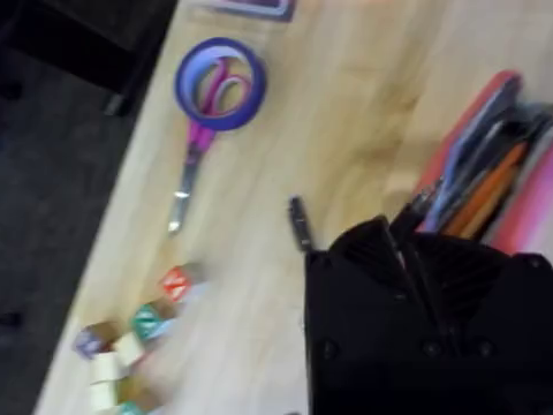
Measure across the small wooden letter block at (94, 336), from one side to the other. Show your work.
True size ≈ 3.2 cm
Edges: (89, 326), (102, 351)
Size in the image = √((102 − 89)² + (351 − 326)²) = 28 px
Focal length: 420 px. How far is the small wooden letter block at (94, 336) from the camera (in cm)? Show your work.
Distance = focal length × true size / size in the image = 420 × 3.2 / 28 = 48.0 cm
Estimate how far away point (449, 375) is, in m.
0.10
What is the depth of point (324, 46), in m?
0.45
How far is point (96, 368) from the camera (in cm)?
47.2
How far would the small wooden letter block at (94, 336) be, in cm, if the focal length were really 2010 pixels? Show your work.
Distance = focal length × true size / size in the image = 2010 × 3.2 / 28 = 229.7 cm
